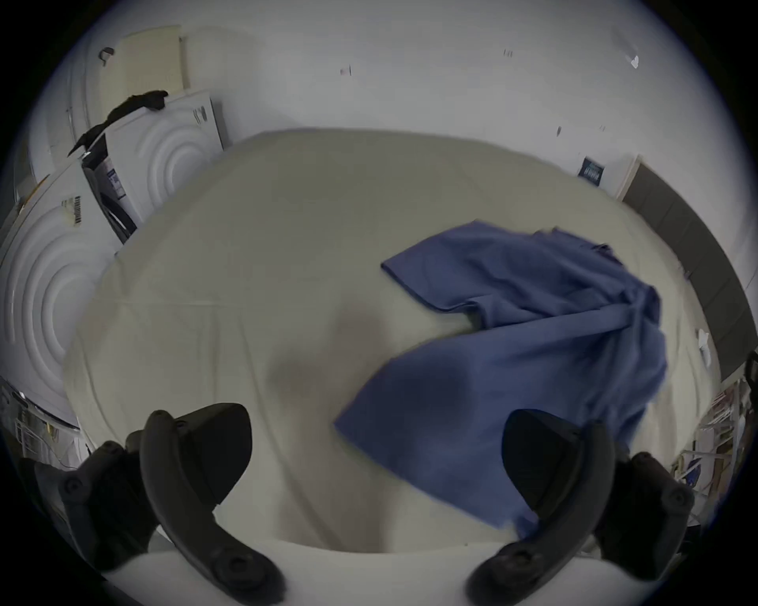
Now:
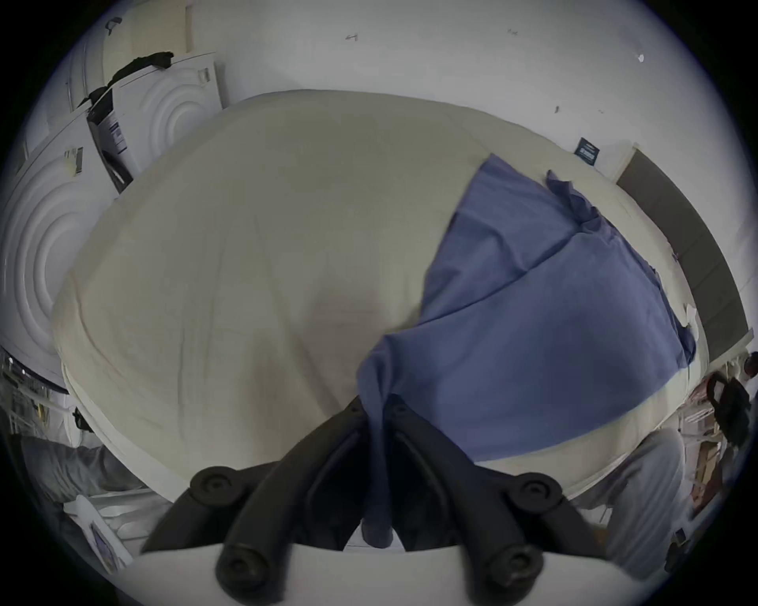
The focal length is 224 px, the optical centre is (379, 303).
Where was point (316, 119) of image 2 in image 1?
[312, 175]
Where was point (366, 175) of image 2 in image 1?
[365, 275]
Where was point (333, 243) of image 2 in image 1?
[332, 381]
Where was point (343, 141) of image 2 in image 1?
[340, 215]
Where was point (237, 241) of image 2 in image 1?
[240, 367]
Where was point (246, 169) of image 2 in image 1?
[239, 256]
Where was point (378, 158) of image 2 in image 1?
[377, 242]
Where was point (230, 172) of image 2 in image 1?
[224, 257]
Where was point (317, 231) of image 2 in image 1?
[316, 363]
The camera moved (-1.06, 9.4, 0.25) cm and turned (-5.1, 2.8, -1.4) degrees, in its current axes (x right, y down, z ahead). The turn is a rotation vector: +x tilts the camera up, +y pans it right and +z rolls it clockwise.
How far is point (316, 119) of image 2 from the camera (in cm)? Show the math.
Same point in image 1: (312, 175)
Lens distortion: too large to triangulate
Estimated depth ≈ 34.4 cm
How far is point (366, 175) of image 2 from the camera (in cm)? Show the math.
Same point in image 1: (365, 275)
Lens distortion: too large to triangulate
Estimated depth ≈ 22.7 cm
